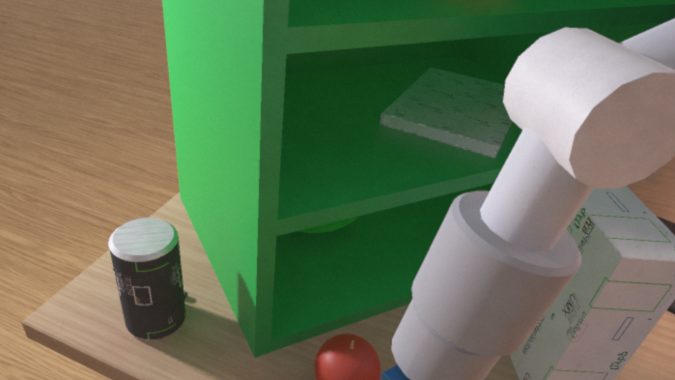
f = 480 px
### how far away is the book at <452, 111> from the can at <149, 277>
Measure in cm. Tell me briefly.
Around 40.3 cm.

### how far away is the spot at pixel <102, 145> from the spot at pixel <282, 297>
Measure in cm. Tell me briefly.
Around 207.5 cm.

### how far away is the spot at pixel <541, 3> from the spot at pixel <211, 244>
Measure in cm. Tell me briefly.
Around 43.4 cm.

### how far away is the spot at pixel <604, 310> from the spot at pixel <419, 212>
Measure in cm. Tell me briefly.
Around 33.6 cm.

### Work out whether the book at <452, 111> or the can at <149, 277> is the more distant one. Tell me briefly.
The book, by depth.

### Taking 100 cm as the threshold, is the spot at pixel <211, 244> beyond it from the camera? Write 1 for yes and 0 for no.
0

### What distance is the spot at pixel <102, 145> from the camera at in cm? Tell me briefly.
228.2 cm from the camera.

